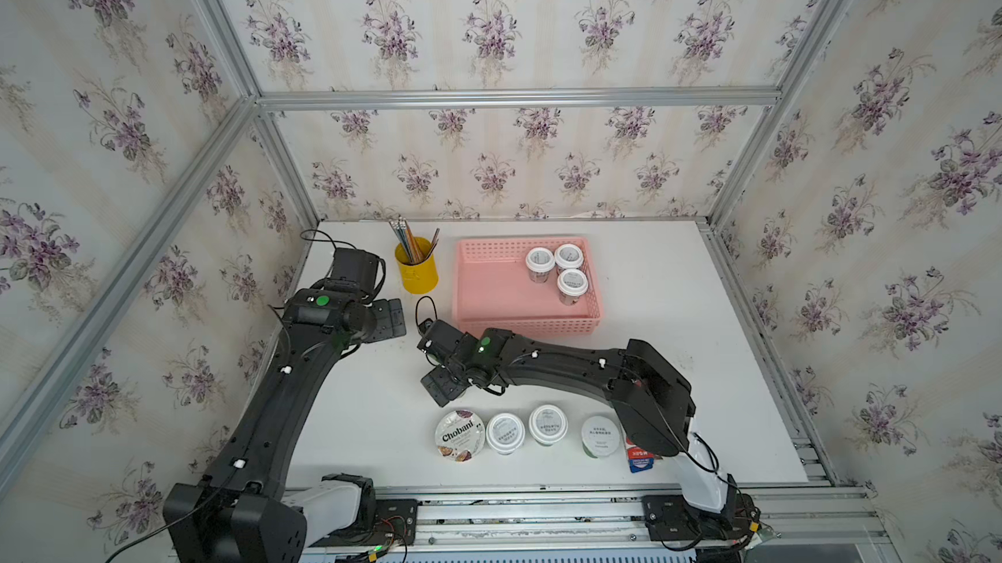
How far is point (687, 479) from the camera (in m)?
0.600
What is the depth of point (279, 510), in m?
0.396
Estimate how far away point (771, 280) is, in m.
1.042
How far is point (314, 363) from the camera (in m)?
0.476
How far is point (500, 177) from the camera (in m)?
1.168
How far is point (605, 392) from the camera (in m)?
0.513
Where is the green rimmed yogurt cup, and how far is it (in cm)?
(599, 436), 78.9 cm
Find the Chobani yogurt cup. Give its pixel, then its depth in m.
(460, 435), 0.799 m
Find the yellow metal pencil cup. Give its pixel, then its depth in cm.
(419, 277), 101.3 cm
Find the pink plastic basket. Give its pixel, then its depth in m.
(493, 287), 1.094 m
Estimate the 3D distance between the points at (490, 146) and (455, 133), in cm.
9.9
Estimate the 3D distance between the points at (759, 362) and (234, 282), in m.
1.178
